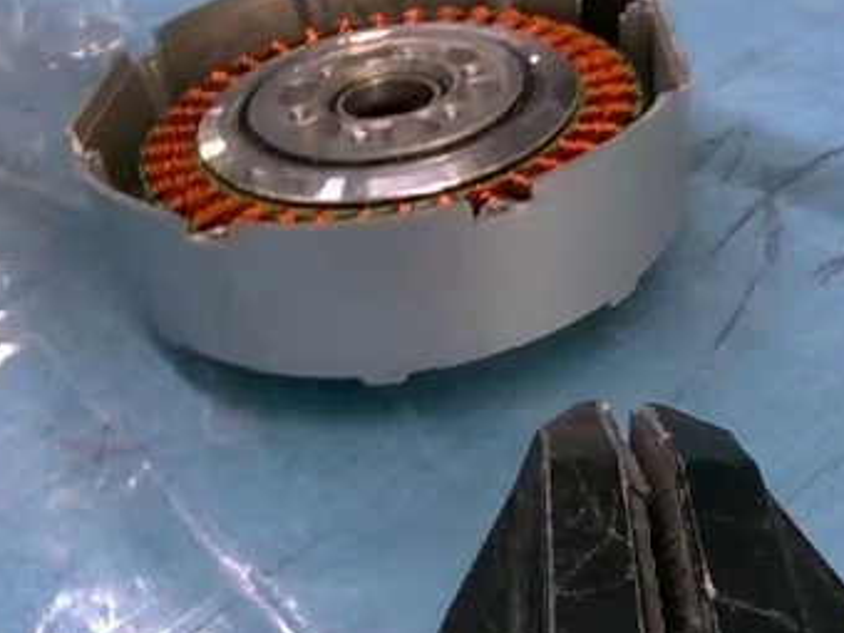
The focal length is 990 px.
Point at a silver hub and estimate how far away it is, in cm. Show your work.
Location: (403, 112)
Endpoints: (200, 131), (579, 97)
Size in the image = √((579 - 200)² + (131 - 97)²) = 381 px
Actual size ≈ 5.9 cm
Distance = focal length × actual size / size in the image = 990 × 5.9 / 381 = 15.3 cm
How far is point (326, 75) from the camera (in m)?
0.163
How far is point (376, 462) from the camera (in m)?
0.134
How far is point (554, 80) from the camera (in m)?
0.153
